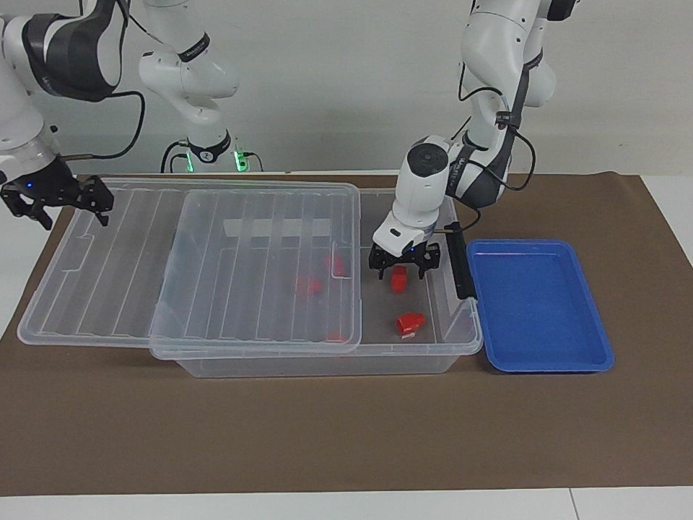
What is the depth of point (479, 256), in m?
1.074
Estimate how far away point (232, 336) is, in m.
0.759
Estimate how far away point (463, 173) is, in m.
0.786
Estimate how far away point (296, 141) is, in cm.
192.8
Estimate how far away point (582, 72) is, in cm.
171.8
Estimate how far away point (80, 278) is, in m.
0.817
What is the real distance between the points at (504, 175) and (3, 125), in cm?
74.0
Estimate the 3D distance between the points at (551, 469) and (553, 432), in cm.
7.0
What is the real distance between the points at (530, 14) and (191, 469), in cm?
99.4
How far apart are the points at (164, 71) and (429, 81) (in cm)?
101.8
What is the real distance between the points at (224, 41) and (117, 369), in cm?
118.2
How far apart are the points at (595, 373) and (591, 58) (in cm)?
131.1
